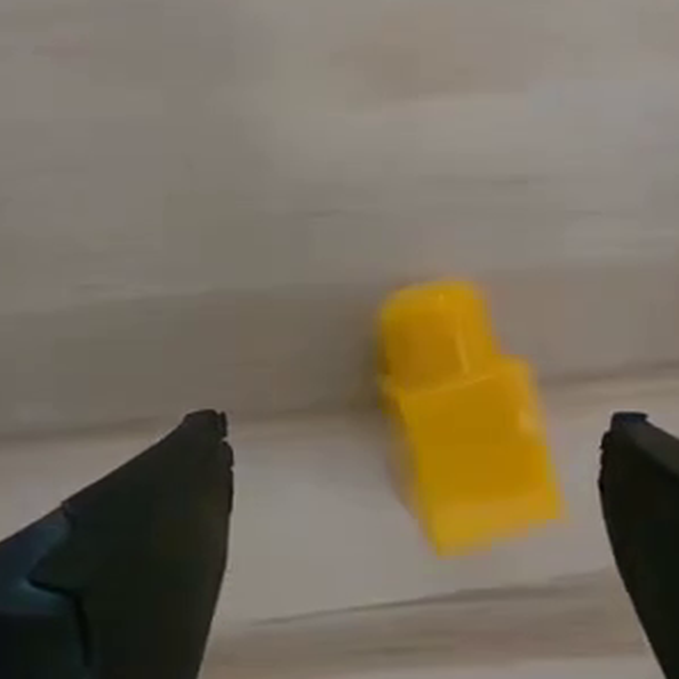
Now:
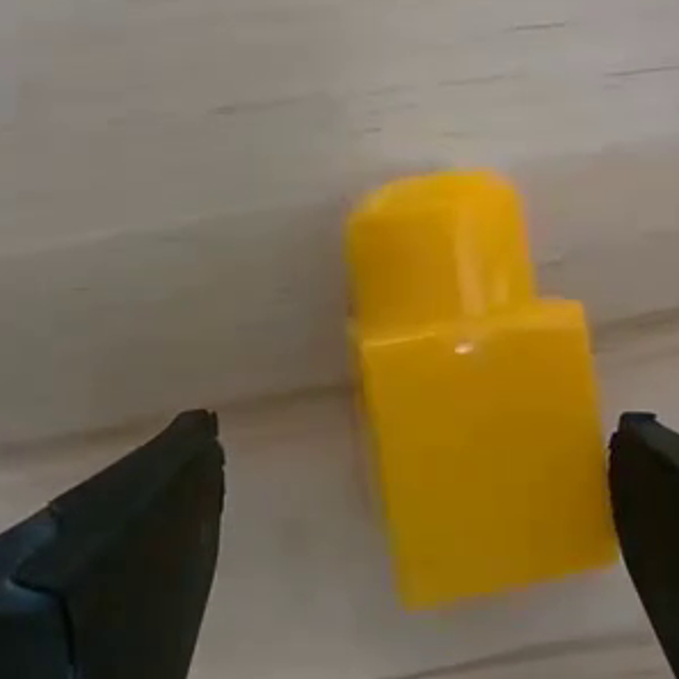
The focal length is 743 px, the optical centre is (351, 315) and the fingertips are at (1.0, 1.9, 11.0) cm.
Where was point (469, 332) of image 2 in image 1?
[465, 385]
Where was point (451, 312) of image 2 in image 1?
[454, 373]
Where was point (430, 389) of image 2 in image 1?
[444, 419]
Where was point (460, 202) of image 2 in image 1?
[454, 304]
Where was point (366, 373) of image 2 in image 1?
[402, 410]
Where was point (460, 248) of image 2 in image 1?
[456, 333]
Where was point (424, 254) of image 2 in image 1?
[435, 337]
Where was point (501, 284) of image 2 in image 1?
[479, 354]
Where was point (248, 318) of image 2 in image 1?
[307, 363]
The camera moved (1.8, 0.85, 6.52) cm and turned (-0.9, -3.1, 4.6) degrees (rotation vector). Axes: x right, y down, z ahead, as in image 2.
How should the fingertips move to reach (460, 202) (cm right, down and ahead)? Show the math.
Match in image 1: (454, 304)
Lens distortion: small
Corrected for the turn = (454, 304) rotated by (0.9, 3.1, -4.6) degrees = (494, 282)
Shift in y = 282 - 202 = 80 px
Pixels from centre = 282 - 315 = -33 px
Depth = (focal length * move down - pixels from centre * move ahead) / shift = (743 * 0.85 - (-33) * 6.52) / 80 = (631.55 - (-215.16)) / 80 = 846.71 / 80 = 10.6 cm
Right of the camera = (x - centre x) * depth / focal length = (460 - 351) * 10.6 / 743 = 1.6 cm
Down from the camera = (y - centre y) * depth / focal length = (202 - 315) * 10.6 / 743 = -1.6 cm
Offset = (right, down, depth) - fingertips = (1.6, -1.6, 10.6) - (1.0, 1.9, 11.0) = (0.6, -3.5, -0.4) cm
Would the fingertips close on that exact spot? no
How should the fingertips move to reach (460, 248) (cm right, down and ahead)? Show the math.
Match in image 1: (456, 333)
Lens distortion: small
Corrected for the turn = (456, 333) rotated by (0.9, 3.1, -4.6) degrees = (498, 311)
Shift in y = 311 - 248 = 63 px
Pixels from centre = 311 - 315 = -4 px
Depth = (focal length * move down - pixels from centre * move ahead) / shift = (743 * 0.85 - (-4) * 6.52) / 63 = (631.55 - (-26.08)) / 63 = 657.63 / 63 = 10.4 cm
Right of the camera = (x - centre x) * depth / focal length = (460 - 351) * 10.4 / 743 = 1.5 cm
Down from the camera = (y - centre y) * depth / focal length = (248 - 315) * 10.4 / 743 = -0.9 cm
Offset = (right, down, depth) - fingertips = (1.5, -0.9, 10.4) - (1.0, 1.9, 11.0) = (0.5, -2.8, -0.6) cm
Would the fingertips close on that exact spot? no
